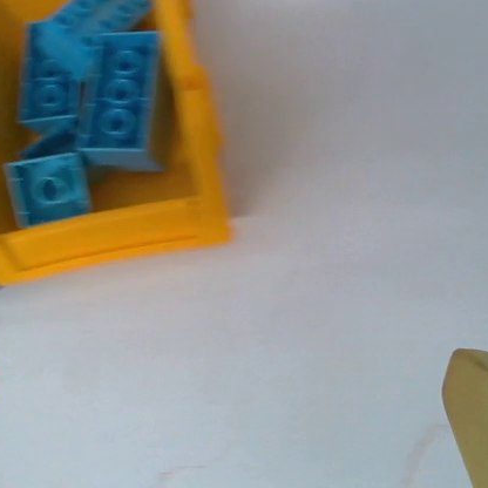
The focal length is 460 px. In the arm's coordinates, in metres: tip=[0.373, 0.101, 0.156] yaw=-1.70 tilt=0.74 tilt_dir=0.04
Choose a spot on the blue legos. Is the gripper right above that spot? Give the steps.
Blue legos: pixel (89, 101)
Spot straight below the gripper: (259, 348)
Error right in the picture ≈ -0.076 m
Error up in the picture ≈ 0.114 m
Picture right, in the arm's axes = (cos(yaw), sin(yaw)) = (cos(-1.70), sin(-1.70)) = (-0.129, -0.992)
Picture up, in the arm's axes = (-sin(yaw), cos(yaw)) = (0.992, -0.129)
Move = error right × picture right + error up × picture up = -0.076 × (-0.129, -0.992) + 0.114 × (0.992, -0.129) = (0.123, 0.061) m
New position = tip + move = (0.373, 0.101) + (0.123, 0.061) = (0.496, 0.162) m
Length of the move = √(0.123² + 0.061²) = 0.137 m
Lined up (within 0.02 m)? 0.137 ≥ 0.02, so no
